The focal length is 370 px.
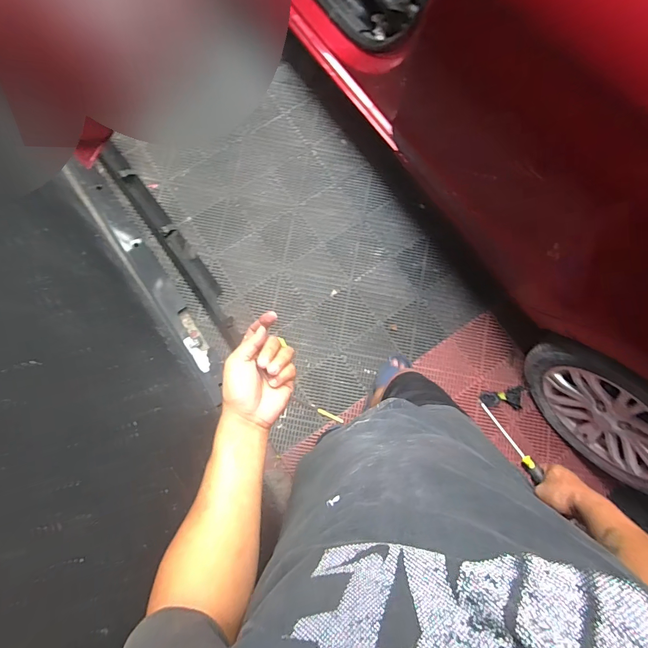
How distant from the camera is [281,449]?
1.404 m

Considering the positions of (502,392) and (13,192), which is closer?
(13,192)

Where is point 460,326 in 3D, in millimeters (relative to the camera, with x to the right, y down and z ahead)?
(564, 9, 1515)

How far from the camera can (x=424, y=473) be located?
364 mm

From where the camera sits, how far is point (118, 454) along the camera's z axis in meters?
0.609

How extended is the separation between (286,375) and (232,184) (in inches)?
53.42

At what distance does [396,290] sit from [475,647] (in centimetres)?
138.0

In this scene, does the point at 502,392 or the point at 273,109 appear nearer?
the point at 502,392

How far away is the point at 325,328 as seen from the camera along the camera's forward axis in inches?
58.56

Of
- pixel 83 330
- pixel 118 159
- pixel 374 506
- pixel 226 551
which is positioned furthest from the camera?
pixel 118 159

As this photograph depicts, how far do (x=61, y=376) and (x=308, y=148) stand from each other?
142.1 cm

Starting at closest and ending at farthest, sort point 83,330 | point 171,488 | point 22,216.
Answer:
1. point 171,488
2. point 83,330
3. point 22,216

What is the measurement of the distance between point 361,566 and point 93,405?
57.2cm

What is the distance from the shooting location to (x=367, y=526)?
12.54 inches

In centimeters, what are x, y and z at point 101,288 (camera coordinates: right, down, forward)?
(-62.6, -9.9, 102.8)

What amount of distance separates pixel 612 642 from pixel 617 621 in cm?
1.4

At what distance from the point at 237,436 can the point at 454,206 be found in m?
1.236

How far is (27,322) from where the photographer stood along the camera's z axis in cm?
61.5

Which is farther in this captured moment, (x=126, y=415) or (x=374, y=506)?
(x=126, y=415)

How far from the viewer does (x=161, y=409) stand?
884 millimetres

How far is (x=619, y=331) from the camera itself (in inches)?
40.49

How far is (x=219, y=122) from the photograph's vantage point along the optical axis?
1680 mm

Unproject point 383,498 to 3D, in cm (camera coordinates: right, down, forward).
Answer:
(5.6, 16.5, 34.6)
